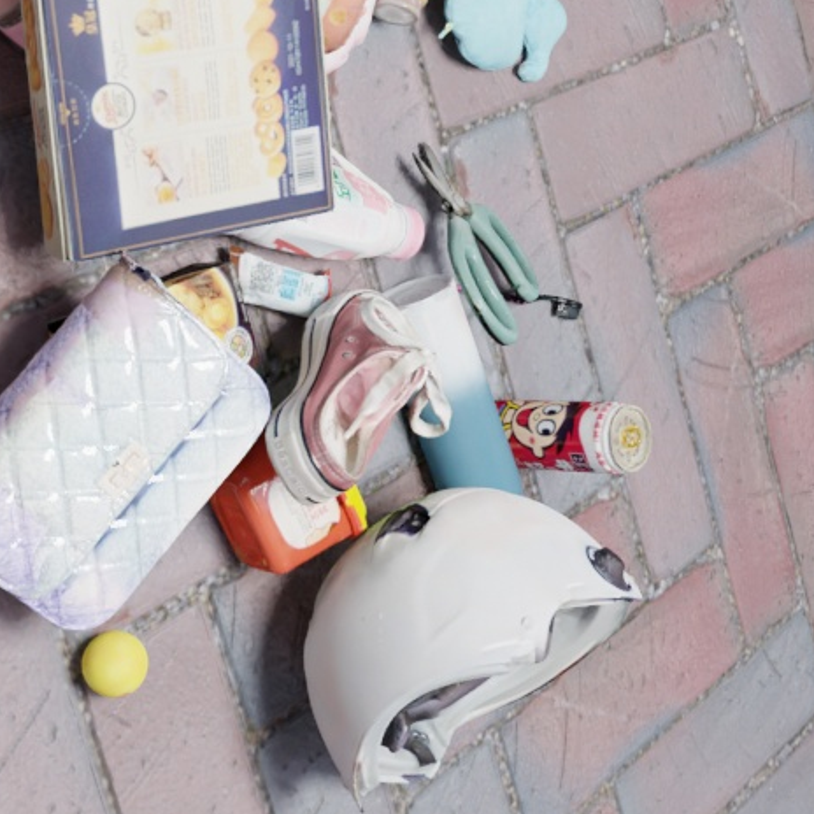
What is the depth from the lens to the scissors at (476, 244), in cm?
124.3
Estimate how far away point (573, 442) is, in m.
1.198
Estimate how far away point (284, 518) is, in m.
1.030
